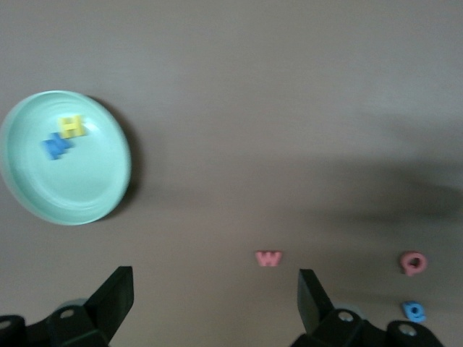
what correction lines the end effector up with the mint green plate at (73, 189)? horizontal and vertical
A) right by 24 centimetres, up by 2 centimetres
B) left by 24 centimetres, up by 2 centimetres
Answer:
B)
Along the tool's pointing axis, how far past the tip is the mint green plate at (73, 189)?
A) 19 centimetres
B) 28 centimetres
Answer:
B)
